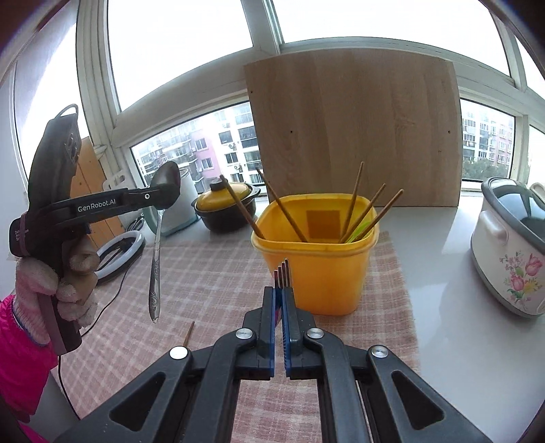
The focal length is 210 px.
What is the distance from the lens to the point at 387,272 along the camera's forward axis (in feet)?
1.049

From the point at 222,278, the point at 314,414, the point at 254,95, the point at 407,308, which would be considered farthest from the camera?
the point at 254,95

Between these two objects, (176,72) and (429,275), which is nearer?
(429,275)

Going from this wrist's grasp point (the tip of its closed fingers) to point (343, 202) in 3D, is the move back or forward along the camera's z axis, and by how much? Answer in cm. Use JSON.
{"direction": "forward", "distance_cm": 14.9}

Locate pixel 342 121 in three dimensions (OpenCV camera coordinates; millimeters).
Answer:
(157, -267, 415)

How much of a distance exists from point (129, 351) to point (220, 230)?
1.208ft

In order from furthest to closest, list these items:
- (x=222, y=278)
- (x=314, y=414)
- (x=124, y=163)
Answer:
(x=124, y=163) → (x=222, y=278) → (x=314, y=414)

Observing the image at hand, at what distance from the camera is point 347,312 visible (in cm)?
27.1

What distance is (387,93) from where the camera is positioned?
13.65 inches

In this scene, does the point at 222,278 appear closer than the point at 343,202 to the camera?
No

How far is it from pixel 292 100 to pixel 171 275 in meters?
0.494

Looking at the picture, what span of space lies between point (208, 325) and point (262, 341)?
0.274 m

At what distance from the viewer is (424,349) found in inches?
7.71

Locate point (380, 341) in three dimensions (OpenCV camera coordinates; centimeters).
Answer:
(14.2, 14.0, 22.9)

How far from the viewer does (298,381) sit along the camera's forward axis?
8.40 inches

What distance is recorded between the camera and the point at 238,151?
0.649 metres

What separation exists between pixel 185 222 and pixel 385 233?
551 millimetres

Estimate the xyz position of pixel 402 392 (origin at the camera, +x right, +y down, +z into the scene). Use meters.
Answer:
(0.045, 0.055, 0.048)

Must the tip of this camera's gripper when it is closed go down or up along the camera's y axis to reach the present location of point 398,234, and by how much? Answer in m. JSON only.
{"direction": "up", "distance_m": 0.042}

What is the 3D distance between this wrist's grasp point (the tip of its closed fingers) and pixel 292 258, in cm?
9.2

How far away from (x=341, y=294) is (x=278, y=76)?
0.482 m

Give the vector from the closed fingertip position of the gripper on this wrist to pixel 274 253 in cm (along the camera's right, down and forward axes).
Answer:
(-0.1, -2.0, 9.0)

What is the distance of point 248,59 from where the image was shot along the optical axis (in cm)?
39.6

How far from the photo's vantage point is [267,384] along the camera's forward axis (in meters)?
0.217

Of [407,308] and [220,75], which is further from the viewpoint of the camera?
[220,75]

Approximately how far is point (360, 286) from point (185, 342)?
0.906 ft

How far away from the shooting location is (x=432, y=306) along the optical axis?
0.794 feet
